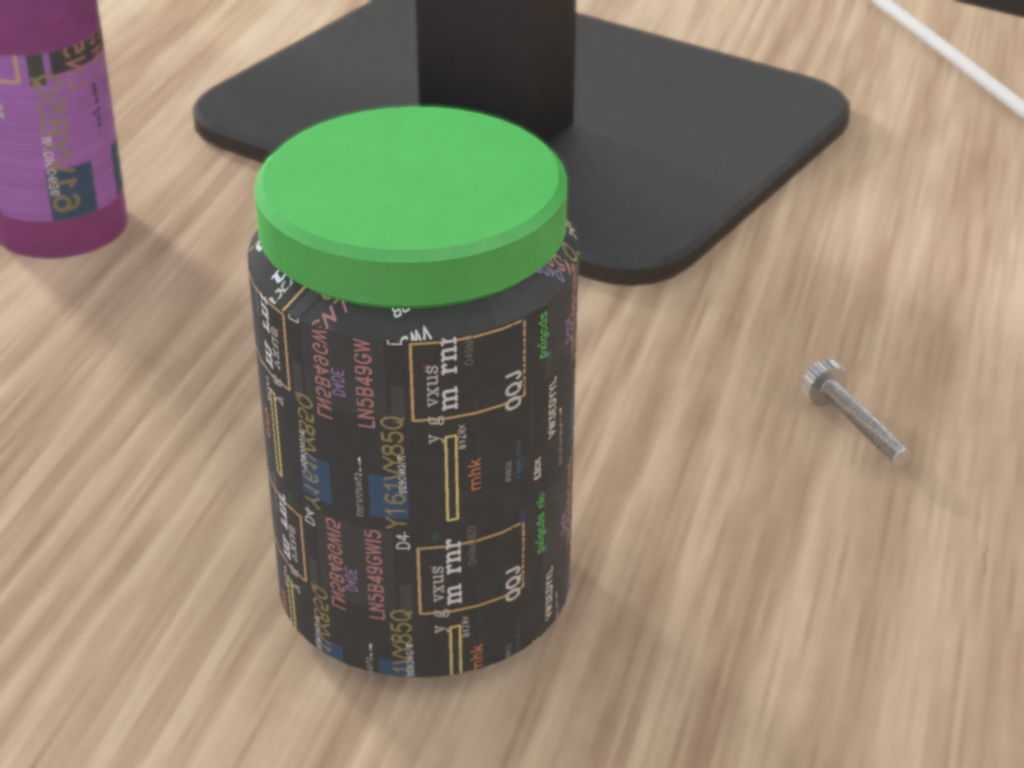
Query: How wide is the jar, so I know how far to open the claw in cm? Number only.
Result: 8
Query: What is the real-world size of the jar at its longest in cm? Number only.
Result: 14
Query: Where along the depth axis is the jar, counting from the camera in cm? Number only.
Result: 40
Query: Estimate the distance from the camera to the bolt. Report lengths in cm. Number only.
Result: 55
